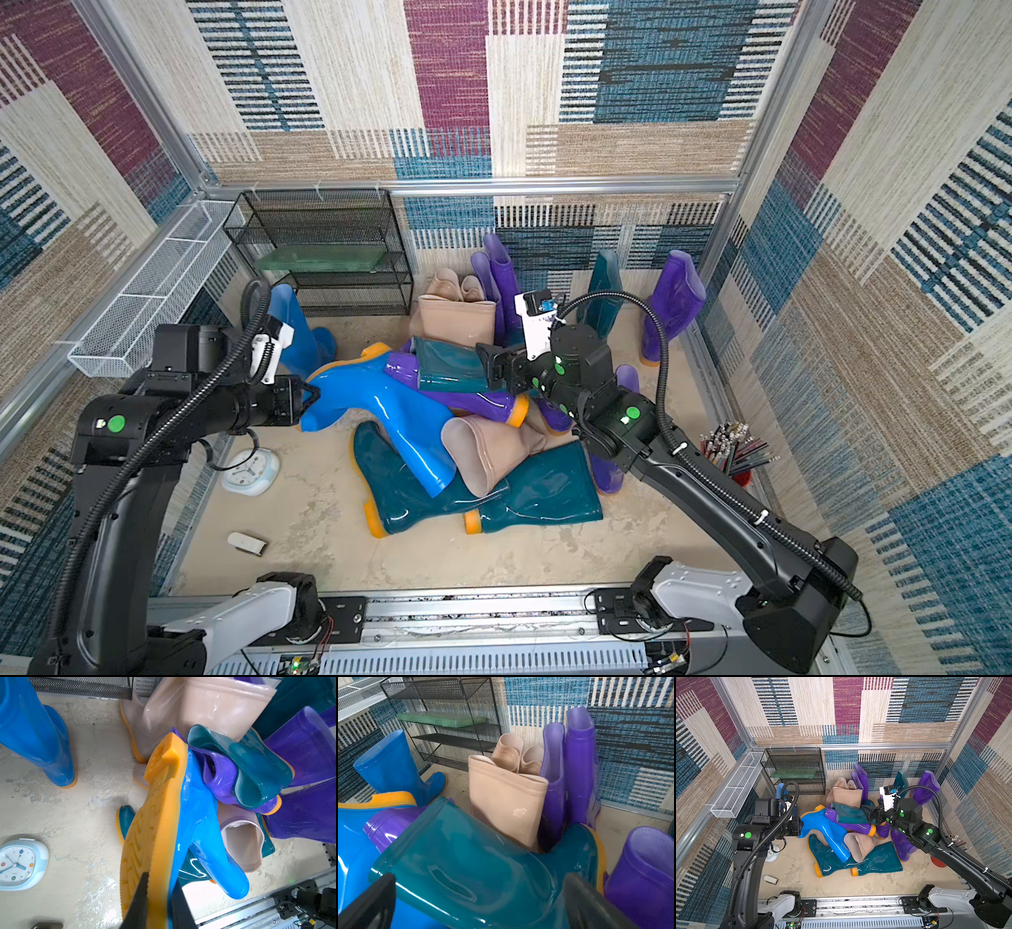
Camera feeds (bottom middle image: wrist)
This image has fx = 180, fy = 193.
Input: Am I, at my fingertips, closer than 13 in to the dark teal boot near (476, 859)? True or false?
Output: true
